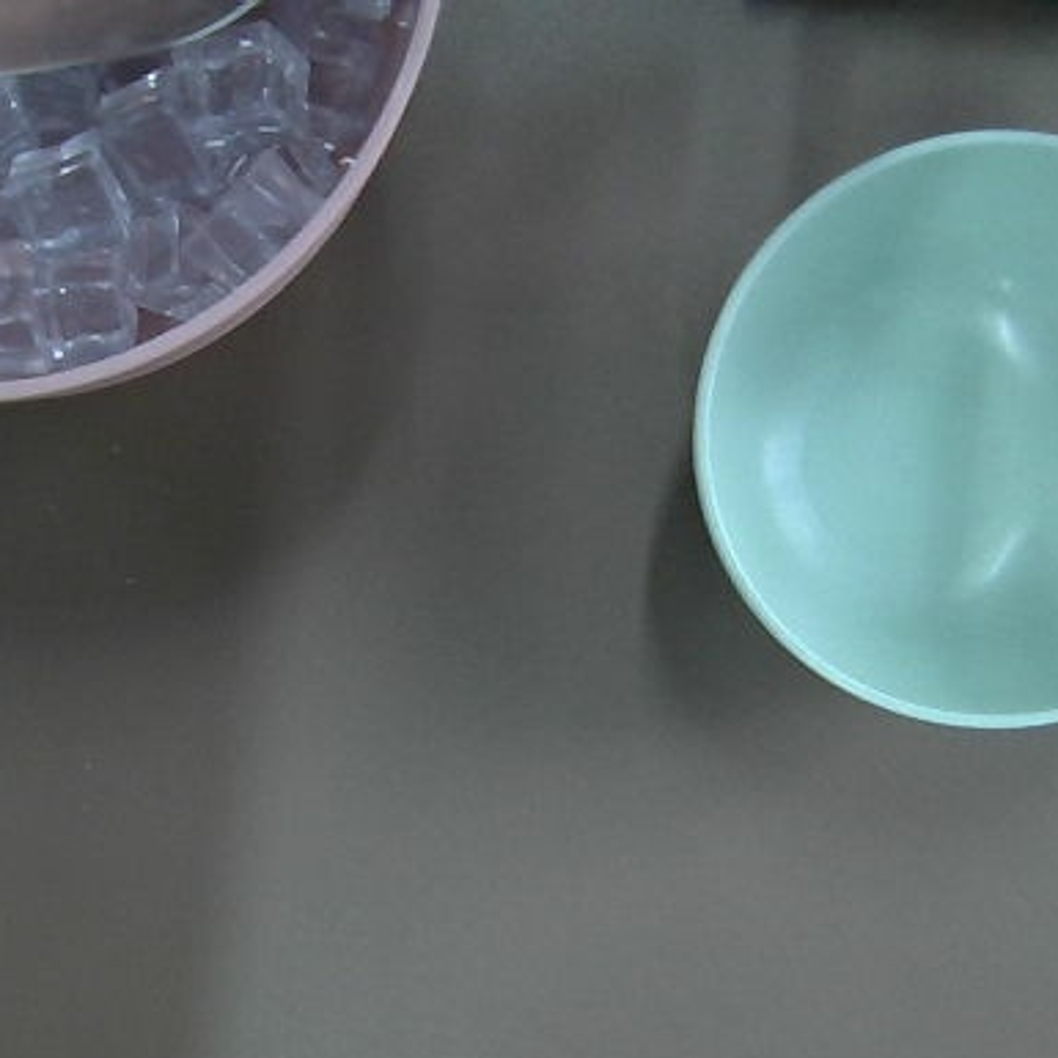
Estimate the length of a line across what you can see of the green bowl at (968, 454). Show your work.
Physical size ~ 13.6 cm
Opposite edges: (971, 133), (971, 724)
Size in pixels = 724 - 133 = 591 px
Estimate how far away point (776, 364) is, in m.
0.326
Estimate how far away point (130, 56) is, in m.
0.281
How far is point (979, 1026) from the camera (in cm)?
35.2
